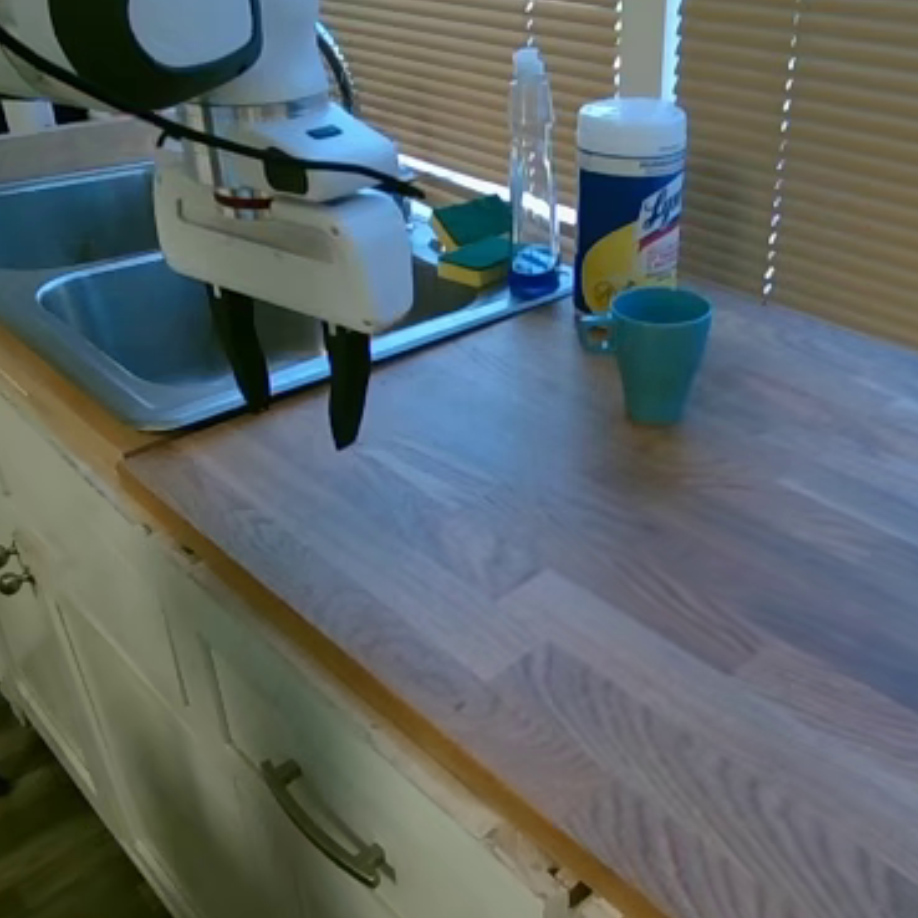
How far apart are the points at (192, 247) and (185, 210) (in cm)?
2.4
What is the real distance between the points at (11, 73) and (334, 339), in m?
0.213
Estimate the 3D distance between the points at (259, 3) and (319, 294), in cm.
15.9
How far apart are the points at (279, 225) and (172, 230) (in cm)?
10.6
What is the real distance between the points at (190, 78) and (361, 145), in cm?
10.6
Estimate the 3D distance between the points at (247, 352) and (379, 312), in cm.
15.5
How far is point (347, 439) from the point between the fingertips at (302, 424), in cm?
4.8
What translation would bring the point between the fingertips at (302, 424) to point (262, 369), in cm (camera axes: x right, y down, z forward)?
-3.0, -3.9, 0.8
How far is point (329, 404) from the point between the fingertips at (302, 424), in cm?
5.5
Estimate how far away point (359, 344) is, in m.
0.615
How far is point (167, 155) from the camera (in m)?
0.632
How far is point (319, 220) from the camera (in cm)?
54.3
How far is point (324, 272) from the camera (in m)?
0.570
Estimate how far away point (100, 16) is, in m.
0.428
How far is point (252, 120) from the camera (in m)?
0.533
